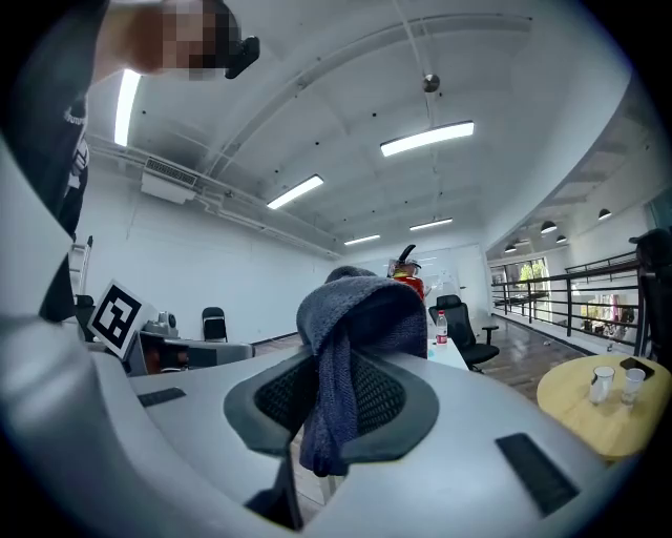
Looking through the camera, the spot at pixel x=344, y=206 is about 4.60 m away.
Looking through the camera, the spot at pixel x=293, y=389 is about 0.07 m away.
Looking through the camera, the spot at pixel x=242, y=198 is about 3.05 m away.
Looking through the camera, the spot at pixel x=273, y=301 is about 4.01 m away.
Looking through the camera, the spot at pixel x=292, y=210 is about 4.53 m away.
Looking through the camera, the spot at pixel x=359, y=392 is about 0.08 m away.
